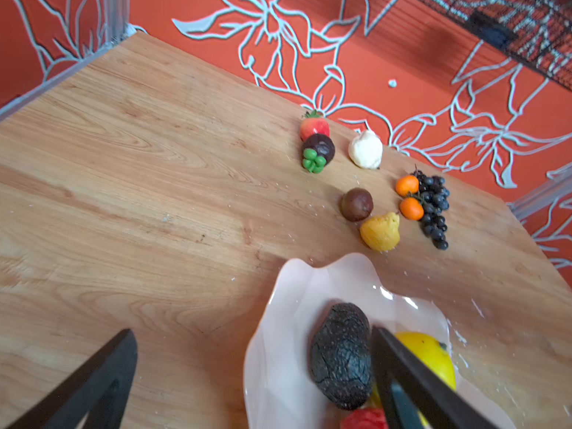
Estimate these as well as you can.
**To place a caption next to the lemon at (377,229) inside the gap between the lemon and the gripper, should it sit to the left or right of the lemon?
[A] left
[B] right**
[A]

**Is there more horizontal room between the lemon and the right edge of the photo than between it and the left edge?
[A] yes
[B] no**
[B]

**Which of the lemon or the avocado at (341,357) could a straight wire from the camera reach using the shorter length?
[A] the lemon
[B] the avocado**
[B]

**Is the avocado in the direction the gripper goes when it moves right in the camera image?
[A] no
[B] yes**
[B]

